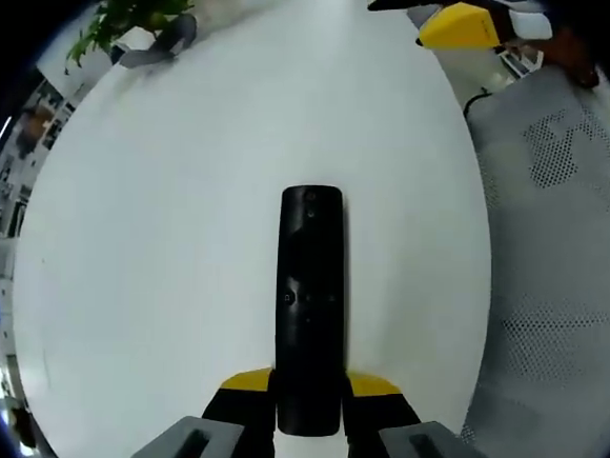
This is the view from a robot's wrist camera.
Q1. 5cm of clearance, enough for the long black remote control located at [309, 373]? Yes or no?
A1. yes

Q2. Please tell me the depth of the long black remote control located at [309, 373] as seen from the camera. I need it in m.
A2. 0.102

